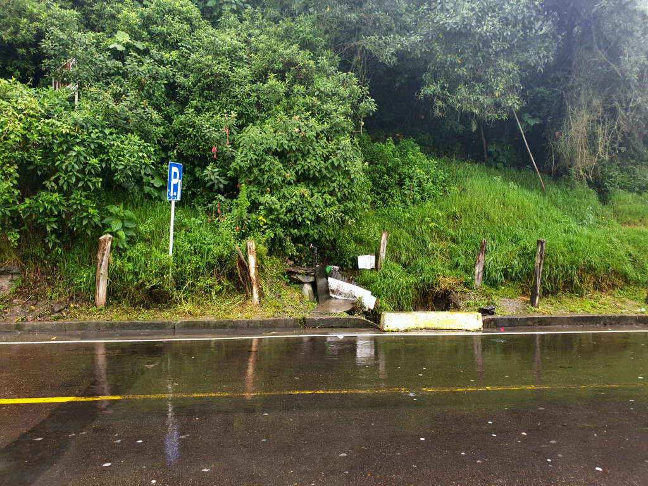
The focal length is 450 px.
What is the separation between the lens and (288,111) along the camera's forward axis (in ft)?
39.5

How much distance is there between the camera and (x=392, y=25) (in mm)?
15422

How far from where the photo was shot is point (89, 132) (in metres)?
9.43

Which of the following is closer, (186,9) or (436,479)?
(436,479)

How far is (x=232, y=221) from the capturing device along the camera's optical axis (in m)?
10.3

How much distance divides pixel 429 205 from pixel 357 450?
10.6 m

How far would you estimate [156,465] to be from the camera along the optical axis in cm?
341

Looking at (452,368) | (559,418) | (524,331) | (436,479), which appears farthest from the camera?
(524,331)

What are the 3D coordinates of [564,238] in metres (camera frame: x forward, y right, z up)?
(12.14, 6.54, 0.13)

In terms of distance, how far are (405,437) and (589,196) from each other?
15397 mm

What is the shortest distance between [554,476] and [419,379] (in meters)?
2.26

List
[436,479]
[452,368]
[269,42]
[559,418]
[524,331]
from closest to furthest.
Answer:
1. [436,479]
2. [559,418]
3. [452,368]
4. [524,331]
5. [269,42]

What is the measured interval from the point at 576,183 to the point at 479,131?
4403 millimetres

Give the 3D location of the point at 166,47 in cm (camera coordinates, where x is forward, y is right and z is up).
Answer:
(1329, -469, 582)

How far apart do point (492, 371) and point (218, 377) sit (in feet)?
11.7

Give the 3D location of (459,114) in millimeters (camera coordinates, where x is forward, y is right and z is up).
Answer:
(16391, 4970, 4737)

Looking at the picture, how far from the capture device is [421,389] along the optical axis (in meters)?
5.14

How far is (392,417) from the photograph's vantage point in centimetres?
431

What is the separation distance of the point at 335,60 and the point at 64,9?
8.21 meters

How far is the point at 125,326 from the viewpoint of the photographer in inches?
333

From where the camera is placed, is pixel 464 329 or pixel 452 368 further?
pixel 464 329

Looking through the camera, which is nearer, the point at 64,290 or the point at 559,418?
the point at 559,418

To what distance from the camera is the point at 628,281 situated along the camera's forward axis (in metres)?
11.5
